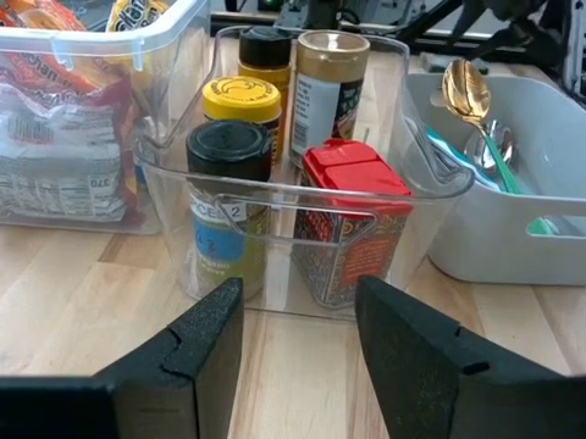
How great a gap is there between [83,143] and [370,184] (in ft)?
0.577

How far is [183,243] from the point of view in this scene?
0.719ft

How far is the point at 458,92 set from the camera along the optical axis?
358 mm

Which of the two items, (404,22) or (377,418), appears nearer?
(377,418)

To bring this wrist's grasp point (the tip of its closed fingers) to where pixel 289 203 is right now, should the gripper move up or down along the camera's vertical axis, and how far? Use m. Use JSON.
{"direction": "up", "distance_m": 0.028}

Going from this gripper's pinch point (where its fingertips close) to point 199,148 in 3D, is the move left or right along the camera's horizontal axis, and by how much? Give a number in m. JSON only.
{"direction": "left", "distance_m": 0.049}

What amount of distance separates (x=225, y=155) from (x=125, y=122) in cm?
8.4

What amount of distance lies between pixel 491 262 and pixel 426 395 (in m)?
0.225

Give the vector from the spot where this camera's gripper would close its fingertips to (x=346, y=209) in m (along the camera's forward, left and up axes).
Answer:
(0.078, -0.022, 0.025)

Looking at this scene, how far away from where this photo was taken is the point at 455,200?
0.604 ft

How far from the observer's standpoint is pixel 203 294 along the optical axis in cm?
24.5

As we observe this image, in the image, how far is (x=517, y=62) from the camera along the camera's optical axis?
0.694 meters

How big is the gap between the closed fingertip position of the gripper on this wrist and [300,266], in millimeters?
110

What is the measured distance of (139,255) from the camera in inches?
10.74

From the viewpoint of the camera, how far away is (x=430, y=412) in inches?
2.69

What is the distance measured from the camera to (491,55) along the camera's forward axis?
69.4cm

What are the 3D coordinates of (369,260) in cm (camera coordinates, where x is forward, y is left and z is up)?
(21.7, -4.1, -2.2)

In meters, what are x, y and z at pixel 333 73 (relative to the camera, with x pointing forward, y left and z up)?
(0.313, -0.031, 0.114)

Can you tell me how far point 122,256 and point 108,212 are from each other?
0.034m

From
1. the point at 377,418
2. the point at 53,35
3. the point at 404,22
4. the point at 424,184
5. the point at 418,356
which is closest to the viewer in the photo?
the point at 418,356

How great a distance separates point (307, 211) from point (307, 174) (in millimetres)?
56

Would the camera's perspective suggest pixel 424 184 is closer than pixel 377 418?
No

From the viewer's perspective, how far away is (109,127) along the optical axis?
9.14 inches

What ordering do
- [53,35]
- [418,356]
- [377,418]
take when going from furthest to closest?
[377,418] → [53,35] → [418,356]

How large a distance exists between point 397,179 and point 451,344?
16.5cm

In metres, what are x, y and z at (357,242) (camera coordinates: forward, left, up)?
(0.206, -0.032, -0.012)
